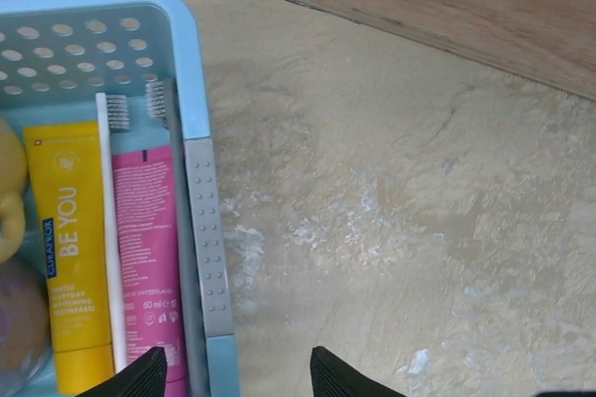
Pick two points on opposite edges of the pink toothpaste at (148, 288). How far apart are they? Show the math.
Actual size ≈ 2.9 cm
Edges: (123, 290), (178, 286)
Size in the image = √((178 − 123)² + (290 − 286)²) = 55 px
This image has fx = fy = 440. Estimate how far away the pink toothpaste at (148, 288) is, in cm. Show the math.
Distance = focal length × actual size / size in the image = 440 × 2.9 / 55 = 23.2 cm
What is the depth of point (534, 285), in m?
0.259
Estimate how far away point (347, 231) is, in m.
0.258
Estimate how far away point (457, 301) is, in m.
0.257
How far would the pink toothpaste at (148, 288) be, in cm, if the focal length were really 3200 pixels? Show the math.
Distance = focal length × actual size / size in the image = 3200 × 2.9 / 55 = 168.7 cm
